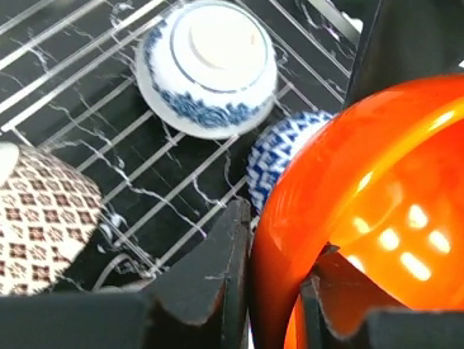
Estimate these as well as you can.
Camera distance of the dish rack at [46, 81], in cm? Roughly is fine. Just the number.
40
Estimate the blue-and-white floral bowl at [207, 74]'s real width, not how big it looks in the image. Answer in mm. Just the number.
109
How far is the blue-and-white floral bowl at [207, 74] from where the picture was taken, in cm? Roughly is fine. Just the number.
36
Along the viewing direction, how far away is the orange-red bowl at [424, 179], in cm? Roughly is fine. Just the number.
16
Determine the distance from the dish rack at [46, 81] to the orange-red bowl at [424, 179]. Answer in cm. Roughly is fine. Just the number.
34
